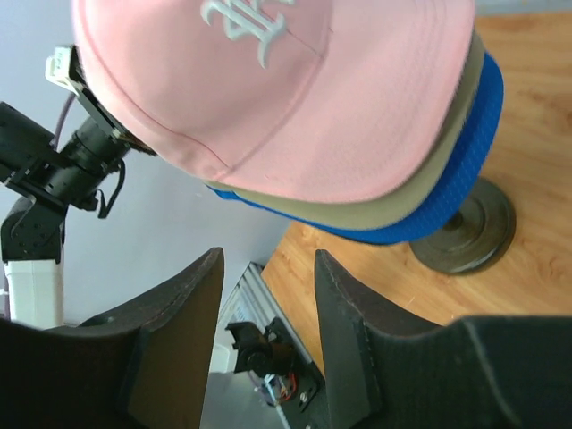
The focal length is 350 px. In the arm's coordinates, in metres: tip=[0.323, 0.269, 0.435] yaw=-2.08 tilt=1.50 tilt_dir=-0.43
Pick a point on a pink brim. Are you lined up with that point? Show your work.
Pink brim: pixel (295, 98)
Where the gripper would land if lowered straight down: (563, 373)
Offset right in the image ≈ 0.012 m, after correcting for the viewing angle (in raw pixels, the point is left of the landing spot)
Offset up in the image ≈ 0.100 m
Image right, in the arm's axes = (cos(yaw), sin(yaw)) = (cos(-2.08), sin(-2.08)) = (-0.487, -0.873)
Image up, in the arm's axes = (-sin(yaw), cos(yaw)) = (0.873, -0.487)
Move = offset right · image right + offset up · image up = 0.012 · (-0.487, -0.873) + 0.100 · (0.873, -0.487) = (0.081, -0.059) m
Goal = tip + move = (0.323, 0.269) + (0.081, -0.059) = (0.404, 0.210) m
Length of the move = √(0.081² + (-0.059)²) = 0.100 m
Lined up (within 0.02 m)? 0.100 ≥ 0.02, so no
